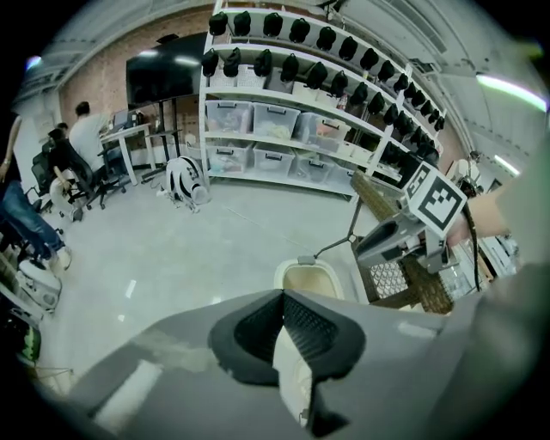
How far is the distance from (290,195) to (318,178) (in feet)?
1.312

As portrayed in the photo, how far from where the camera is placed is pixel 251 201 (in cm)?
131.6

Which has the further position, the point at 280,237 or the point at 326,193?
the point at 326,193

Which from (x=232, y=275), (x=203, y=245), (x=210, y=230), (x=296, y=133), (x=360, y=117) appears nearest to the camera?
(x=232, y=275)

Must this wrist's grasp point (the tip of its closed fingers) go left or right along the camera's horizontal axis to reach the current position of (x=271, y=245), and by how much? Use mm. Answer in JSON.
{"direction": "left", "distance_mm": 52}

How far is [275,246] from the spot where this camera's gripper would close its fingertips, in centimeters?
85.6

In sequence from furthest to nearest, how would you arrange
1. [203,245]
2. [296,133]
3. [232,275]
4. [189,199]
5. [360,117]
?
1. [360,117]
2. [296,133]
3. [189,199]
4. [203,245]
5. [232,275]

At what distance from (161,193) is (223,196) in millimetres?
734

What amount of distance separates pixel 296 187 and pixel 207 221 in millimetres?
1212

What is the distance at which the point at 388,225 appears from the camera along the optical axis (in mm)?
210

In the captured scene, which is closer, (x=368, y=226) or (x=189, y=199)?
(x=189, y=199)

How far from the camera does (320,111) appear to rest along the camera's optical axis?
1072 mm

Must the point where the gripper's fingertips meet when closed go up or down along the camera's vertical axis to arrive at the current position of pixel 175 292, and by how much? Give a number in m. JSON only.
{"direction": "down", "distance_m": 0.337}

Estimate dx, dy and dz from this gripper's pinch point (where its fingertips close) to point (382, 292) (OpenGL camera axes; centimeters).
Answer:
(48.9, -27.2, -35.9)

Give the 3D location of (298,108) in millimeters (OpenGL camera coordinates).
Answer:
(246, 1374, -1220)

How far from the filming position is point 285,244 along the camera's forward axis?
38.84 inches

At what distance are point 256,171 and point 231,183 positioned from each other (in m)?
0.380

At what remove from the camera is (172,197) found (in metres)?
1.063

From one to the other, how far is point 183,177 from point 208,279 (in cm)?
88.8

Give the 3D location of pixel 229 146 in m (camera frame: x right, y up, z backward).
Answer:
(-0.489, 0.779, -1.132)

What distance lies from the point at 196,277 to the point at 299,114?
5.462 ft

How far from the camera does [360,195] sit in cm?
47.1

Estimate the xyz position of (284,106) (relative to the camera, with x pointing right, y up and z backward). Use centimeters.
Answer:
(8.4, 143.4, -124.0)

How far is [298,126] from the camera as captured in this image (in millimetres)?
1140

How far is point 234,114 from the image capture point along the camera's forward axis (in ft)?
3.000

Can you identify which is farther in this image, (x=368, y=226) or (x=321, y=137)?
(x=368, y=226)

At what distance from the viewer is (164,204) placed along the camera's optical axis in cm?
104.1
